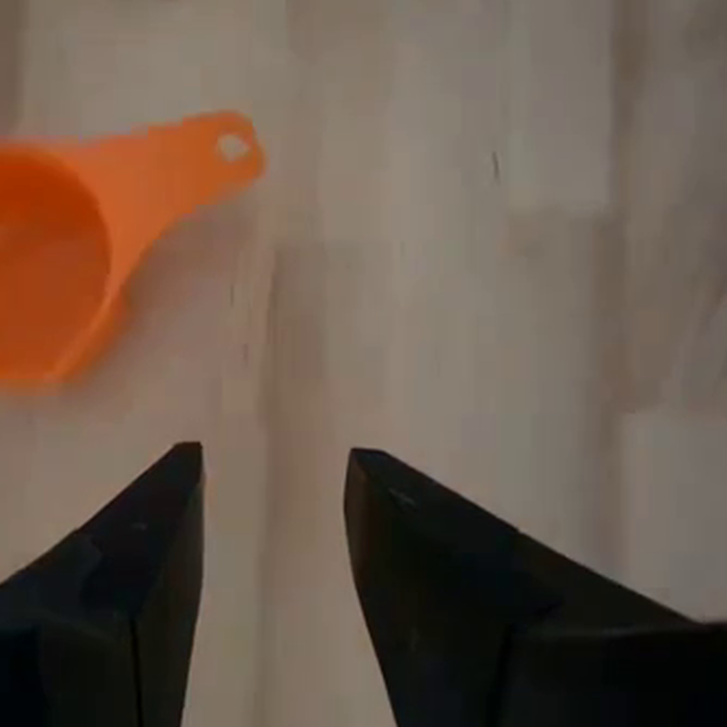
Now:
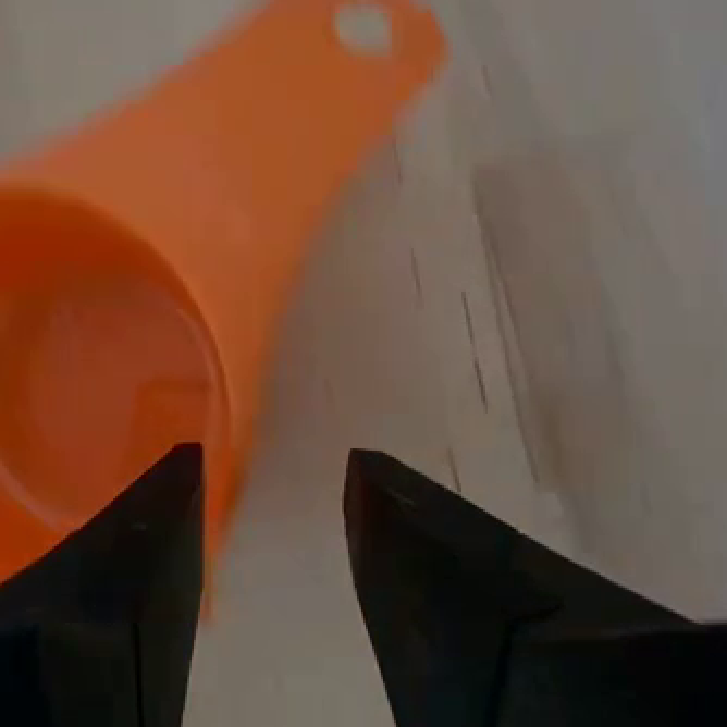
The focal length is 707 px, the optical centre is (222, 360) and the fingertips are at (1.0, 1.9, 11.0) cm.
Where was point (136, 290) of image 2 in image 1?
[79, 239]
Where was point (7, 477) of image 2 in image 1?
out of view
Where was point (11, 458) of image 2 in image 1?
out of view
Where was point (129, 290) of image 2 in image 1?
[75, 238]
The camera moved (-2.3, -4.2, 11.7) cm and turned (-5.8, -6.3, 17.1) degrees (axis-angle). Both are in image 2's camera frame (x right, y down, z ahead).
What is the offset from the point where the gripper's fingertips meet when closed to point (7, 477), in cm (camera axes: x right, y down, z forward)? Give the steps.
Same point in image 1: out of view, so can't triangulate
Depth ≈ 16.2 cm
Right of the camera = (x − centre x) × depth / focal length = (7 − 222) × 16.2 / 707 = -4.9 cm
Down from the camera = (y − centre y) × depth / focal length = (477 − 360) × 16.2 / 707 = 2.7 cm
Offset = (right, down, depth) − fingertips = (-4.9, 2.7, 16.2) − (1.0, 1.9, 11.0) = (-5.9, 0.8, 5.2) cm
Between the fingers? no
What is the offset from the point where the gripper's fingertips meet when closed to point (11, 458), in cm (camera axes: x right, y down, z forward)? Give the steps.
Same point in image 1: out of view, so can't triangulate
Depth ≈ 16.3 cm
Right of the camera = (x − centre x) × depth / focal length = (11 − 222) × 16.3 / 707 = -4.9 cm
Down from the camera = (y − centre y) × depth / focal length = (458 − 360) × 16.3 / 707 = 2.3 cm
Offset = (right, down, depth) − fingertips = (-4.9, 2.3, 16.3) − (1.0, 1.9, 11.0) = (-5.9, 0.4, 5.3) cm
Between the fingers? no
